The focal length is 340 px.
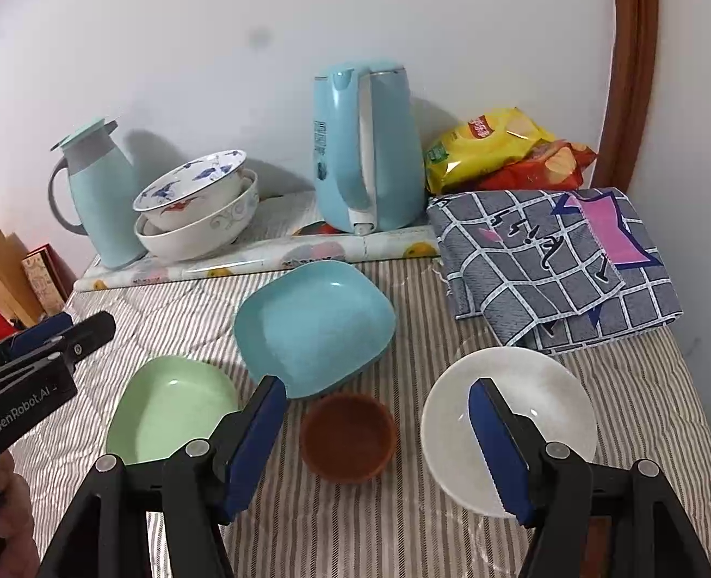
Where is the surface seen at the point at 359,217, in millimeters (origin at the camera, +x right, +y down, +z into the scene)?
(4, -82, 381)

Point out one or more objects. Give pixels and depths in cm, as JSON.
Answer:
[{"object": "round white bowl", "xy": [551, 399], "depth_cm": 20.2}, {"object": "small round brown bowl", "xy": [348, 437], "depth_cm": 23.9}, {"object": "quilted striped bedding", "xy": [371, 552], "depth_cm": 18.3}]

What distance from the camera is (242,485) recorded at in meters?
0.068

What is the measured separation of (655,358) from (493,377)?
0.689ft

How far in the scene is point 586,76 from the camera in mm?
358

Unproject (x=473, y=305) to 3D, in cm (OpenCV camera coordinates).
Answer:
(11.1, 1.6, 30.4)

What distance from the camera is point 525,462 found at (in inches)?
2.50

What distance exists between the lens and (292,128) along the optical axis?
1.522 ft

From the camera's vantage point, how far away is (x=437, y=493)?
207 millimetres

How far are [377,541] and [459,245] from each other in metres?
0.260

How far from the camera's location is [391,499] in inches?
8.26

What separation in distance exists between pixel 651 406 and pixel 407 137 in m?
0.386

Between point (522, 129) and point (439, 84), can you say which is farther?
point (439, 84)

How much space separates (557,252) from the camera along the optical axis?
0.299 m

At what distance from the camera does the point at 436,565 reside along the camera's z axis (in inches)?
6.64

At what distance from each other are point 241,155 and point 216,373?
32.1 centimetres

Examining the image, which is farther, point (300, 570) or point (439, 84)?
point (439, 84)

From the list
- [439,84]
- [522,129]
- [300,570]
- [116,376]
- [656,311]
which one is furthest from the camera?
[439,84]
